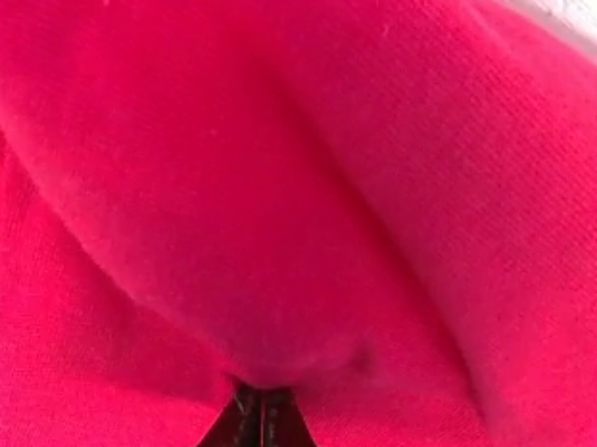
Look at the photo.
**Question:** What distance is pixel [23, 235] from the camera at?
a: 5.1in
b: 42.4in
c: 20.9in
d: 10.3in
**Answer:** a

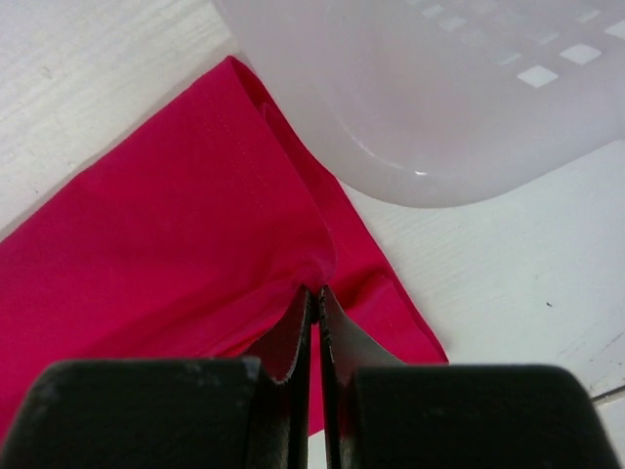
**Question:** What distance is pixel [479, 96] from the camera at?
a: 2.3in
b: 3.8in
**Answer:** b

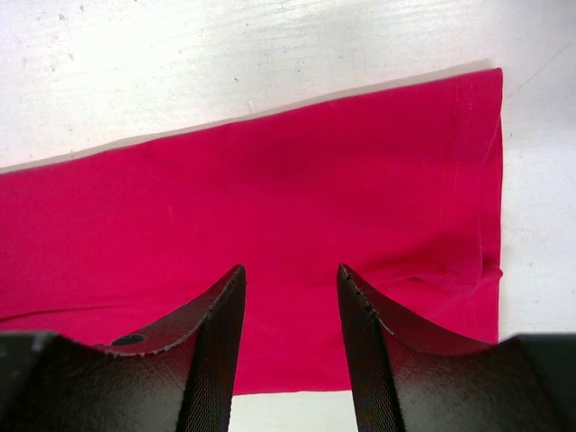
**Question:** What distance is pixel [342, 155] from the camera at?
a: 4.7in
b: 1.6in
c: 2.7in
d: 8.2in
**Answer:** d

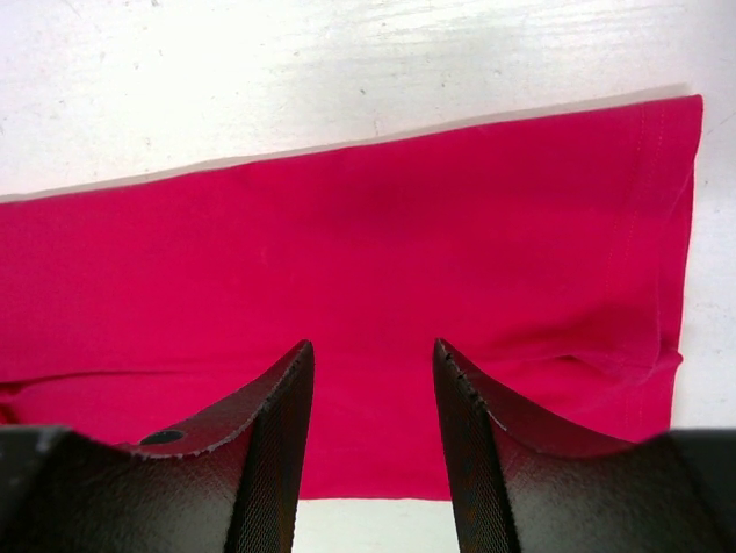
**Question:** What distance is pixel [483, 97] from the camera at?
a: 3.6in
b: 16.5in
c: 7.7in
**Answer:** c

